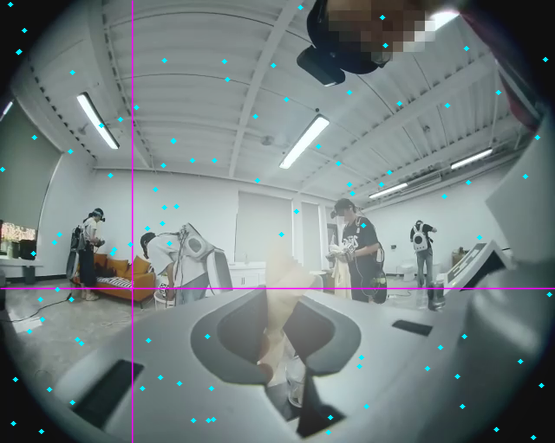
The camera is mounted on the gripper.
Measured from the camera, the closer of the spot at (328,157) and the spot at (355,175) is the spot at (328,157).
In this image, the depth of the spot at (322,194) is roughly 3.71 metres.
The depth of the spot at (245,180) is 2.88 metres.
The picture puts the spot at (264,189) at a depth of 3.22 metres.
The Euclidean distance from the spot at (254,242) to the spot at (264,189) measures 1.35 metres.
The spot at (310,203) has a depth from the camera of 3.81 metres.
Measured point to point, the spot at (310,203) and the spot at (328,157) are 1.84 metres apart.
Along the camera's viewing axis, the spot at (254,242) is 2.92 metres out.
